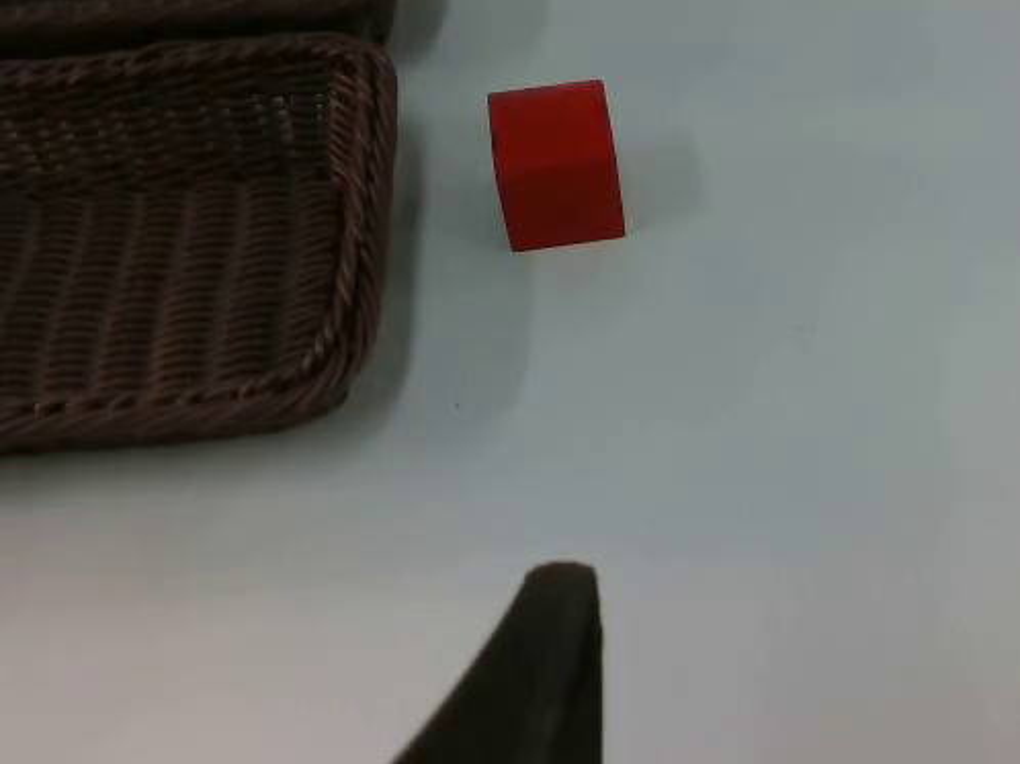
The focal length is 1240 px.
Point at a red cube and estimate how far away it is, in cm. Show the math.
Pixel: (556, 162)
Edges: (545, 87), (567, 243)
Size in the image = sqrt((567 - 545)^2 + (243 - 87)^2) = 158 px
Physical size ≈ 6.5 cm
Depth = focal length * physical size / size in the image = 1240 * 6.5 / 158 = 51.0 cm
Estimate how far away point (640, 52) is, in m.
0.61
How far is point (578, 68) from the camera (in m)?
0.60
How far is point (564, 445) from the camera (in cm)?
46.5
